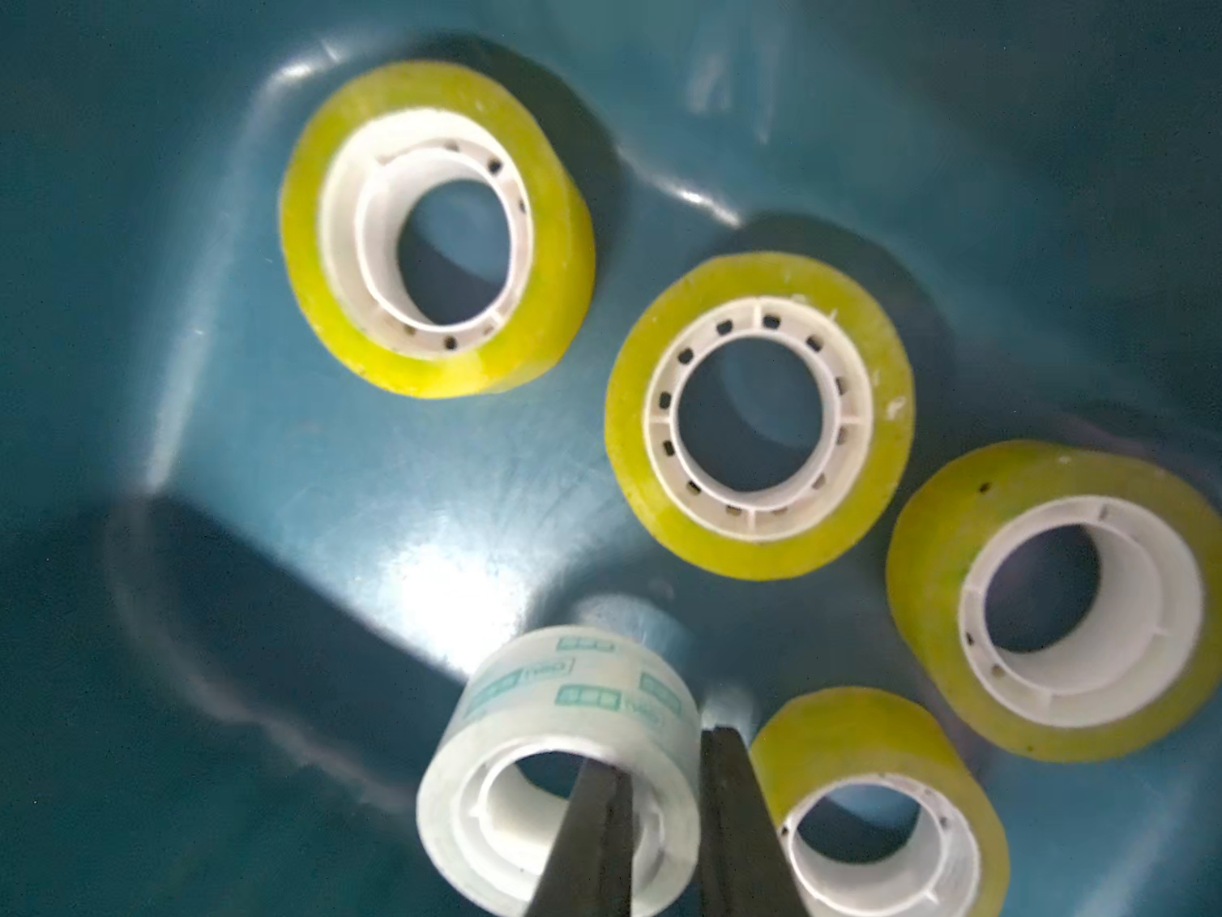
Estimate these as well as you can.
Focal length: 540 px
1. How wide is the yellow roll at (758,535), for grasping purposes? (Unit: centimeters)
4.8 centimeters
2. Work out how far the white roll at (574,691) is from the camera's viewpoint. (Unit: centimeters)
8.6 centimeters
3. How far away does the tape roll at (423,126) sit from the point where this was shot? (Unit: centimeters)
8.9 centimeters
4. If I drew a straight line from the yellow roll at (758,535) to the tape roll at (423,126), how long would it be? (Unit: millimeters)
83 millimeters
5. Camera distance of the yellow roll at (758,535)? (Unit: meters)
0.089 meters
